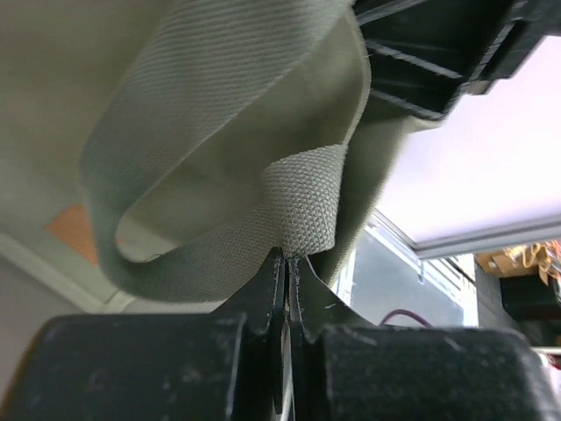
depth at pixel (525, 164): 0.486m.
closer one (pixel (512, 266), pixel (141, 168)): Pixel (141, 168).
pixel (90, 321) or pixel (421, 30) farther away: Pixel (421, 30).
